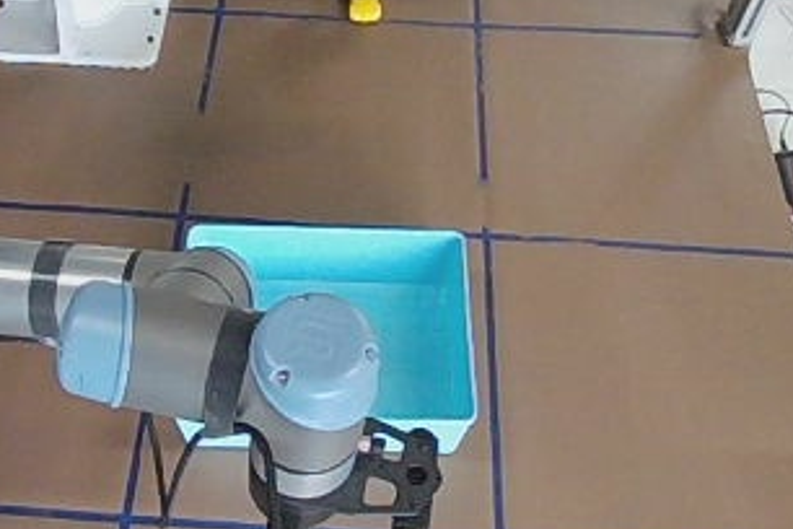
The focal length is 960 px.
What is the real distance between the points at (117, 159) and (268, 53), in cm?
29.1
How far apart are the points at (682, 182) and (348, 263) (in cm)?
48.2
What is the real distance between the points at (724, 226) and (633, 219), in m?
0.116
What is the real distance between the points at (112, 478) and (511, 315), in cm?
50.8
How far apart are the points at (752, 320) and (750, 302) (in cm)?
2.8
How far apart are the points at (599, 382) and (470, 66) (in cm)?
52.9
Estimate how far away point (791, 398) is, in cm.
110.5
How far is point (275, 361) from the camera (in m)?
0.542
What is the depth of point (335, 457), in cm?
61.0
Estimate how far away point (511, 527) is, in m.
1.015
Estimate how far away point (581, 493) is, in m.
1.039
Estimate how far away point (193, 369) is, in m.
0.566
